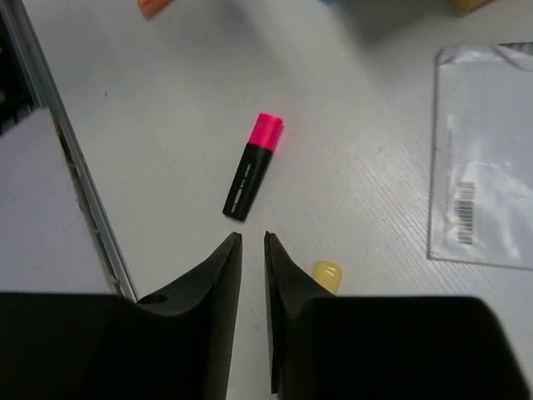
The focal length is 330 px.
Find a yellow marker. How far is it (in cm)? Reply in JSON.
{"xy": [328, 273], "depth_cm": 27.3}
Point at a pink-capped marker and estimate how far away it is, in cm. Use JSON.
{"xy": [254, 164], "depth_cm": 31.0}
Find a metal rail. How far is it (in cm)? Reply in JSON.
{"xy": [75, 167], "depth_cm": 39.3}
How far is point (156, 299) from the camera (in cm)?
7.4
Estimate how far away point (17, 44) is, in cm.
45.4
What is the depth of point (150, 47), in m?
0.390
